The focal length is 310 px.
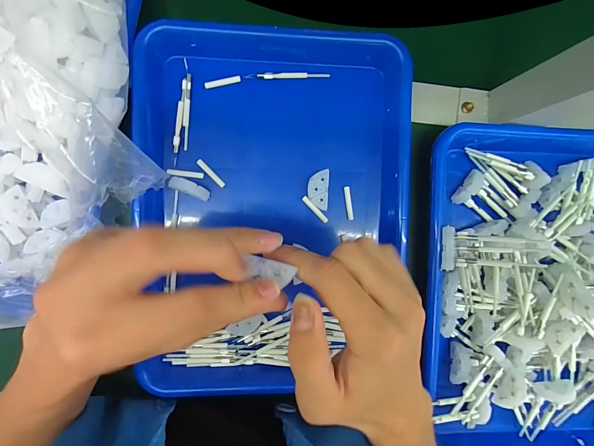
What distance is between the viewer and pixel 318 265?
0.176 meters

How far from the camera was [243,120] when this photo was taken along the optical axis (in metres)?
0.306

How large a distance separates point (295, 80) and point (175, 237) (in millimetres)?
234

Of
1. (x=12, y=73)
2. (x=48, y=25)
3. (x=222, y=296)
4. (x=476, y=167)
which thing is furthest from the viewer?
(x=476, y=167)

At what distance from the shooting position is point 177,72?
0.289 m

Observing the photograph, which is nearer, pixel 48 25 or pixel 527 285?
pixel 48 25

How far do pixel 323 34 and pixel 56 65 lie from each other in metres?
0.224

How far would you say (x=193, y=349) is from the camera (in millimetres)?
303

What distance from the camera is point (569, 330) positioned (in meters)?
0.282

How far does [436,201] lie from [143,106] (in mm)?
281

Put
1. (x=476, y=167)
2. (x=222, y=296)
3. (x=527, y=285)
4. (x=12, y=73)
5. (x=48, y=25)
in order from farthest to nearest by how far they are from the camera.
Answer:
(x=476, y=167) → (x=527, y=285) → (x=48, y=25) → (x=12, y=73) → (x=222, y=296)

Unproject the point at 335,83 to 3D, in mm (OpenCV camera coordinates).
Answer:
(38, -136, 303)

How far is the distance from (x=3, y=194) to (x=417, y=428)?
0.373m

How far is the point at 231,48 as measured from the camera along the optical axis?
0.967 ft

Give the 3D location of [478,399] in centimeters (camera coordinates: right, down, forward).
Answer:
(17.4, 16.9, 29.9)

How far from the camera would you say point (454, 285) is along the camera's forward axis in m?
0.298

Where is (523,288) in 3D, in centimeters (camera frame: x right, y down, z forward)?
(20.7, 6.0, 28.5)

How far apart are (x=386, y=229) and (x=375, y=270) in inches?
5.09

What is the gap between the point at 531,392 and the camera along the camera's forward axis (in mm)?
304

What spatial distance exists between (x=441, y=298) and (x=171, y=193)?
0.276 meters

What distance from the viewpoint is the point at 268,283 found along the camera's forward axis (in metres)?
0.165

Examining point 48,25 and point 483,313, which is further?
point 483,313
